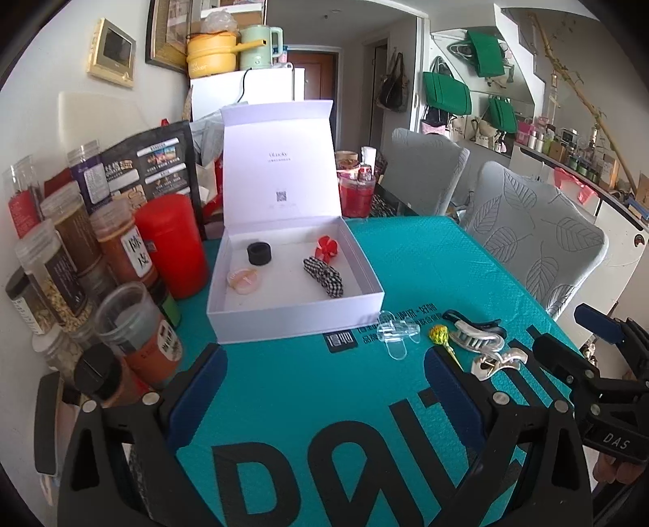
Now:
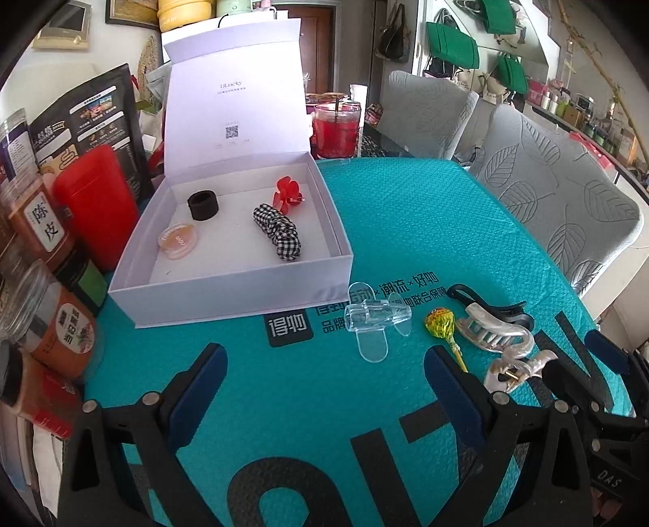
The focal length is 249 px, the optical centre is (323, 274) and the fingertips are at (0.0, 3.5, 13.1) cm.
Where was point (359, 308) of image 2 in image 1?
[388, 326]
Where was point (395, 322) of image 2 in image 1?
[410, 334]
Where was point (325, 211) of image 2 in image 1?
[357, 262]
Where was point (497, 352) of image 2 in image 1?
[479, 352]
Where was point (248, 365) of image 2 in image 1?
[316, 365]
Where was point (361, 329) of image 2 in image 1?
[388, 340]
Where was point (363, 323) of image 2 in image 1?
[390, 336]
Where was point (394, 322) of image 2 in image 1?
[409, 335]
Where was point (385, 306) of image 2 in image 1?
[403, 325]
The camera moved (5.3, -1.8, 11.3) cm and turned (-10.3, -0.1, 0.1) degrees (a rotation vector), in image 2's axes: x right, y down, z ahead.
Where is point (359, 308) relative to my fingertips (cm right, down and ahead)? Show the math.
In image 1: (388, 326)
Lens distortion: too large to triangulate
Depth ≈ 19.7 cm
Right of the camera = (x - centre x) × depth / focal length = (359 - 323) × 19.7 / 249 = 2.8 cm
Down from the camera = (y - centre y) × depth / focal length = (308 - 274) × 19.7 / 249 = 2.7 cm
From the fingertips = (right, down, depth) - fingertips = (2.8, 2.7, 19.7) - (0.0, 3.5, 13.1) = (2.8, -0.8, 6.6) cm
Between the fingers? no
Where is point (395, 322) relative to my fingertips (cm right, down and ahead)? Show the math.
In image 1: (410, 334)
Lens distortion: too large to triangulate
Depth ≈ 20.2 cm
Right of the camera ≈ 6.1 cm
Down from the camera ≈ 4.0 cm
From the fingertips = (right, down, depth) - fingertips = (6.1, 4.0, 20.2) - (0.0, 3.5, 13.1) = (6.1, 0.5, 7.1) cm
Between the fingers? no
